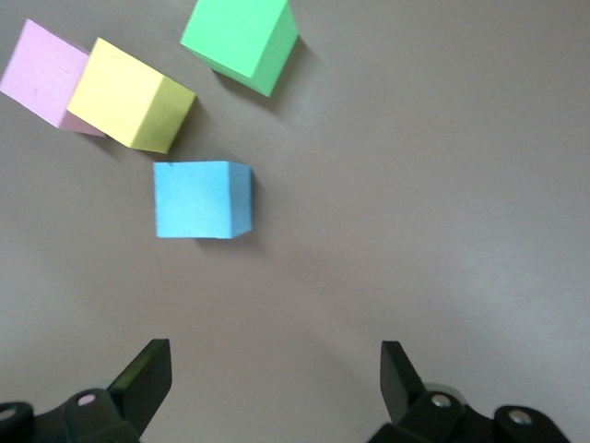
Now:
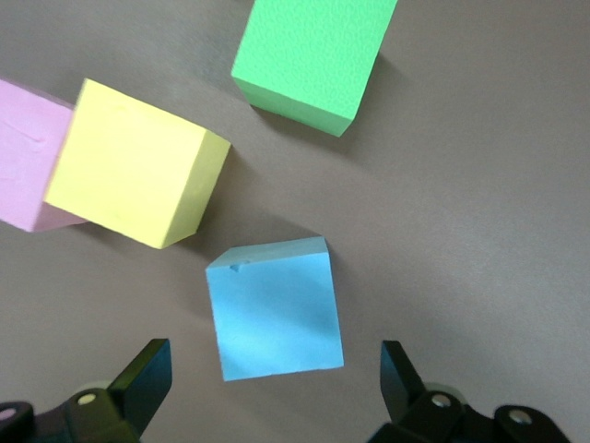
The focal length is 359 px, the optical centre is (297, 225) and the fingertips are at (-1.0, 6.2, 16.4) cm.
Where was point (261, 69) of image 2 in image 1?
[198, 41]
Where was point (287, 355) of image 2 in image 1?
[196, 224]
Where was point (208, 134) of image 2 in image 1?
[167, 80]
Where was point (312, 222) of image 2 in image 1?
[245, 156]
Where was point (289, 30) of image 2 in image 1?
[218, 18]
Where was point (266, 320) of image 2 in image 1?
[186, 200]
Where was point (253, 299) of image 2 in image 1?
[180, 186]
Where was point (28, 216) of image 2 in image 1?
[57, 118]
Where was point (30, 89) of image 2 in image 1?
[67, 41]
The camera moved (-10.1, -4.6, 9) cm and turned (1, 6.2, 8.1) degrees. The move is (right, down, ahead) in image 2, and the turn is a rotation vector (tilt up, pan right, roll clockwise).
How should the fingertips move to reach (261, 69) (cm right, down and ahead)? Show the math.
Same point in image 1: (198, 41)
Lens distortion: small
Corrected for the turn = (198, 41) rotated by (-1, -6.2, -8.1) degrees = (130, 61)
Parallax in x = 130 − 261 = -131 px
Pixels from centre = 130 − 297 = -167 px
Depth = (focal length × move right − pixels from centre × move ahead) ÷ parallax = (359 × (-10.1) − (-167) × 9) ÷ (-131) = (-3625.9 − (-1503)) ÷ (-131) = -2122.9 ÷ (-131) = 16.2 cm
Right of the camera = (x − centre x) × depth ÷ focal length = (261 − 297) × 16.2 ÷ 359 = -1.6 cm
Down from the camera = (y − centre y) × depth ÷ focal length = (69 − 225) × 16.2 ÷ 359 = -7.0 cm
From the fingertips = (right, down, depth) − fingertips = (-1.6, -7.0, 16.2) − (-1.0, 6.2, 16.4) = (-0.6, -13.2, -0.2) cm
Between the fingers? no
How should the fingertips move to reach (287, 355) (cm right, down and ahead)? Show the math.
Same point in image 1: (196, 224)
Lens distortion: small
Corrected for the turn = (196, 224) rotated by (-1, -6.2, -8.1) degrees = (154, 248)
Parallax in x = 154 − 287 = -133 px
Pixels from centre = 154 − 297 = -143 px
Depth = (focal length × move right − pixels from centre × move ahead) ÷ parallax = (359 × (-10.1) − (-143) × 9) ÷ (-133) = (-3625.9 − (-1287)) ÷ (-133) = -2338.9 ÷ (-133) = 17.6 cm
Right of the camera = (x − centre x) × depth ÷ focal length = (287 − 297) × 17.6 ÷ 359 = -0.5 cm
Down from the camera = (y − centre y) × depth ÷ focal length = (355 − 225) × 17.6 ÷ 359 = 6.4 cm
From the fingertips = (right, down, depth) − fingertips = (-0.5, 6.4, 17.6) − (-1.0, 6.2, 16.4) = (0.5, 0.2, 1.2) cm
Between the fingers? maybe
